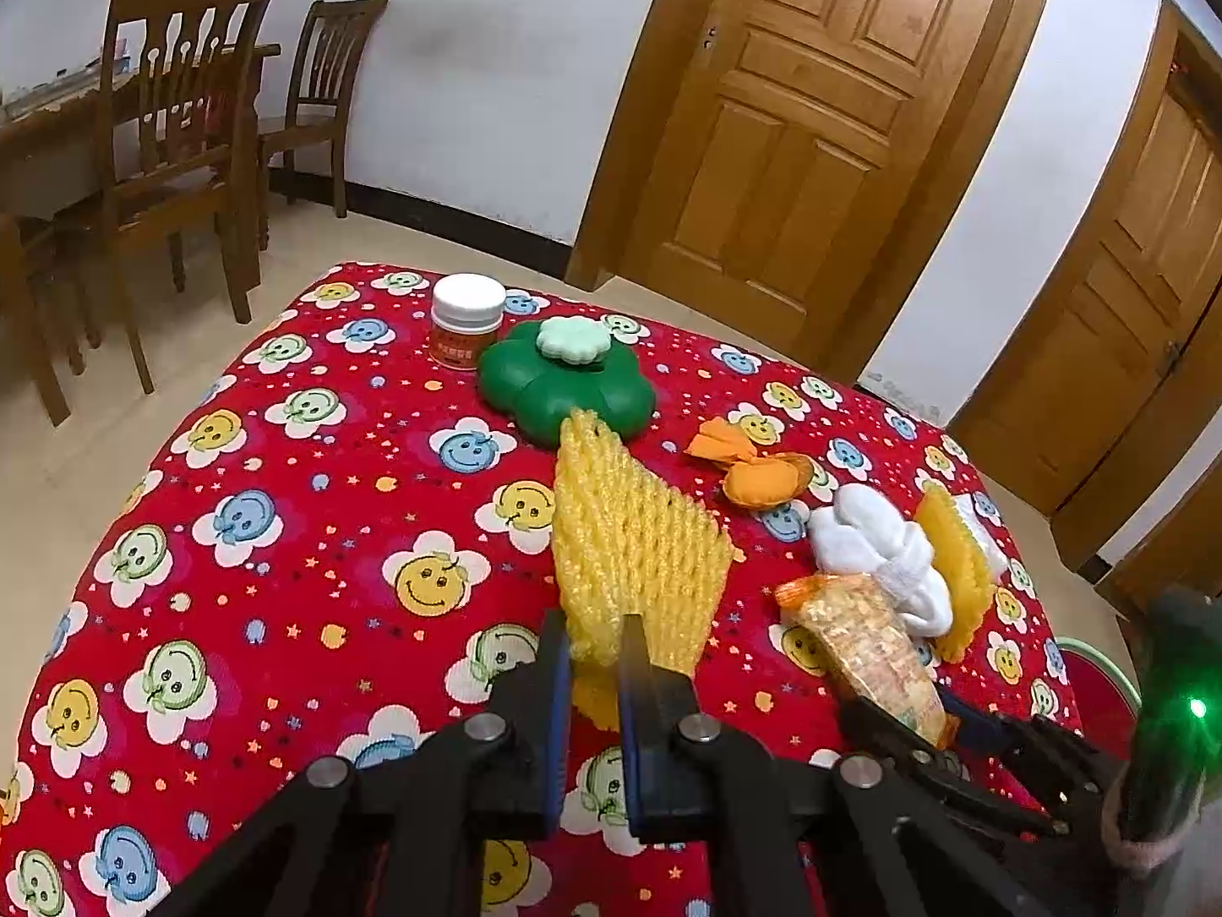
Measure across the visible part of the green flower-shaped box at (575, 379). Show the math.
Real size ~ 8.7 cm
Edges: (480, 392), (639, 371)
Size in the image = sqrt((639 - 480)**2 + (392 - 371)**2) = 160 px
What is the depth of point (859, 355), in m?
1.41
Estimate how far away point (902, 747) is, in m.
0.15
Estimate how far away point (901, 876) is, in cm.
4.3
